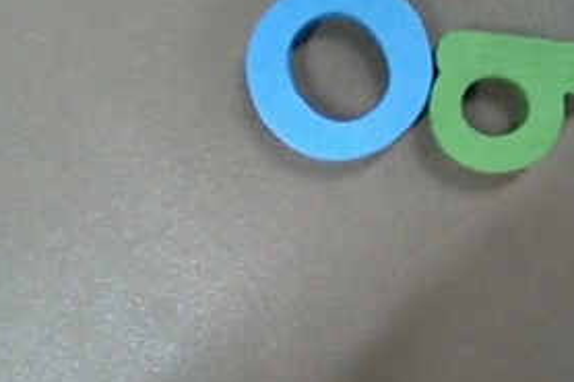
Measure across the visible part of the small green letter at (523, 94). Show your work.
Real size ≈ 2.3 cm
Edges: (514, 169), (530, 38)
Size in pixels = √((530 − 514)² + (169 − 38)²) = 132 px
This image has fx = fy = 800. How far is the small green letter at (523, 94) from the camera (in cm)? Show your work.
Depth = focal length × real size / size in pixels = 800 × 2.3 / 132 = 13.9 cm
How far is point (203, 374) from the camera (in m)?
0.155
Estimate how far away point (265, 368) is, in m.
0.155
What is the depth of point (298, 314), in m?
0.153
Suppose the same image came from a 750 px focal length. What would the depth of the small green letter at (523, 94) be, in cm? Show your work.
Depth = focal length × real size / size in pixels = 750 × 2.3 / 132 = 13.1 cm
